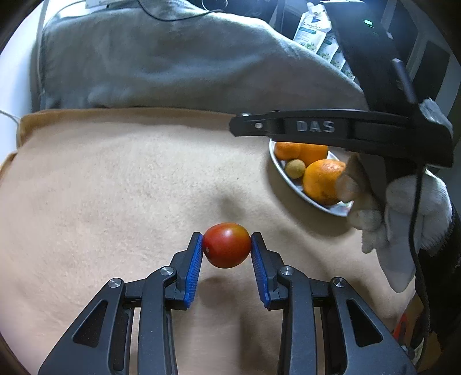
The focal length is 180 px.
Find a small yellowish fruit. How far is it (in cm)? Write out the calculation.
Pixel: (295, 168)
Edges: (293, 159), (297, 179)
Size in pixels = sqrt((297 - 293)**2 + (179 - 159)**2) = 20 px
Actual size ~ 2.6 cm
Distance = focal length * actual size / size in pixels = 180 * 2.6 / 20 = 23.4 cm
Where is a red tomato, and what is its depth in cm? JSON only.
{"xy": [226, 245], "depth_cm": 10.6}
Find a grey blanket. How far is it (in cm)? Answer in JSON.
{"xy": [173, 63], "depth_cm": 19.6}
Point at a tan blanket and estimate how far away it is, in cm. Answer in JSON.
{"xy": [115, 187], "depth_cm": 16.3}
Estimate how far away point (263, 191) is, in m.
0.221
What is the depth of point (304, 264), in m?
0.168
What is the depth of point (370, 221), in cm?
10.1
